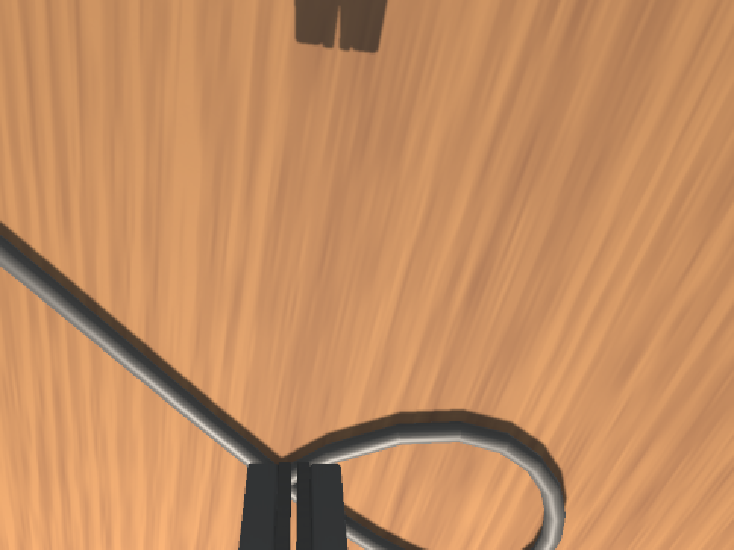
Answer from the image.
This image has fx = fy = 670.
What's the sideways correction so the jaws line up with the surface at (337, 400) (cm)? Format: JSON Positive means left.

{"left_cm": -1.3}

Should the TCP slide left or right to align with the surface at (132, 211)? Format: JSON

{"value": "left"}

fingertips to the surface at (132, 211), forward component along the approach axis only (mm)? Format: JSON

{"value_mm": 74}

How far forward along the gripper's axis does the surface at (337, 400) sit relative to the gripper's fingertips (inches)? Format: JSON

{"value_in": 3.2}

